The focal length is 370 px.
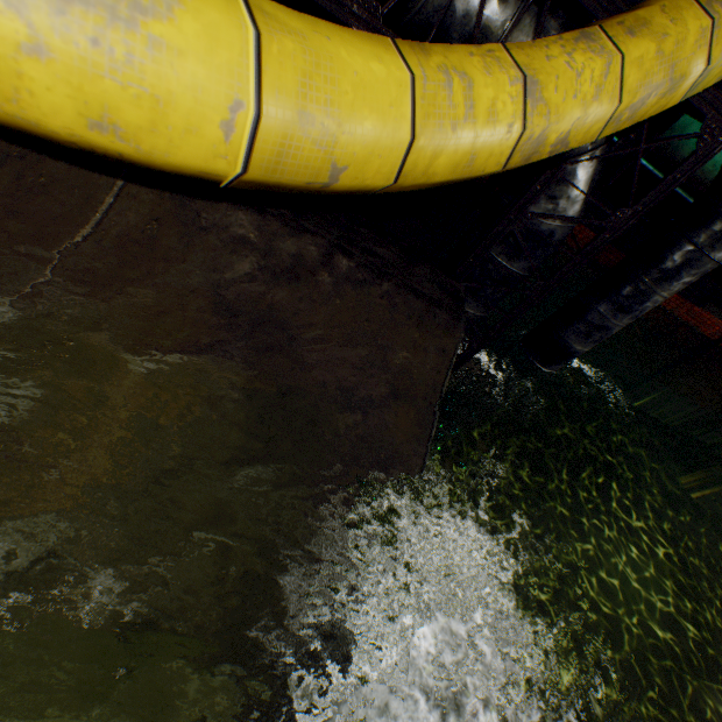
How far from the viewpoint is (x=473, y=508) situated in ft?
28.0

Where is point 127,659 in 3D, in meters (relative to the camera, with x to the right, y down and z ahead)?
(-0.66, 0.85, 1.06)

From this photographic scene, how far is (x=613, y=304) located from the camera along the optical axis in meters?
4.19

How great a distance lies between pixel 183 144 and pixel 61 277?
70 centimetres

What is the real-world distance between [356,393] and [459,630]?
22.7 ft

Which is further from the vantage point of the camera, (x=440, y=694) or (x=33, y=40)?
(x=440, y=694)

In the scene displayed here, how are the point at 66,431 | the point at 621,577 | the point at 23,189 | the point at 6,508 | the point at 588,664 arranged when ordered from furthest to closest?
the point at 621,577 → the point at 588,664 → the point at 23,189 → the point at 66,431 → the point at 6,508

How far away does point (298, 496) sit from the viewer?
4.05 feet

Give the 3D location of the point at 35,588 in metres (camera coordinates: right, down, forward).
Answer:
(-0.74, 0.52, 0.85)

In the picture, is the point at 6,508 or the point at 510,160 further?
the point at 510,160

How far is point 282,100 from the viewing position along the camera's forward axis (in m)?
0.85

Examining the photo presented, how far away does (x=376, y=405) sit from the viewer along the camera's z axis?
4.91ft

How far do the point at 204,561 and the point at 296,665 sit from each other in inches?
19.6

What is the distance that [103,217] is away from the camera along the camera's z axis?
1.27 metres

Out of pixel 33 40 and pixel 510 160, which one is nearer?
pixel 33 40

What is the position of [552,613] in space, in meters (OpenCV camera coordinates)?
(3.92, 5.16, 7.74)

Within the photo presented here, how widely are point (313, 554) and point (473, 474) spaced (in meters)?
8.73

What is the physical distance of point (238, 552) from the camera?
1072 mm

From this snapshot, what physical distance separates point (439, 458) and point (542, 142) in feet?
27.0

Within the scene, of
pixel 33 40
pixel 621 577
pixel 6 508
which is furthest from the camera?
pixel 621 577

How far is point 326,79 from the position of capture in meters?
0.90

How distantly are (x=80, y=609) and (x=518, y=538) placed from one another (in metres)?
9.47

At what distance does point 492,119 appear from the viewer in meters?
1.19
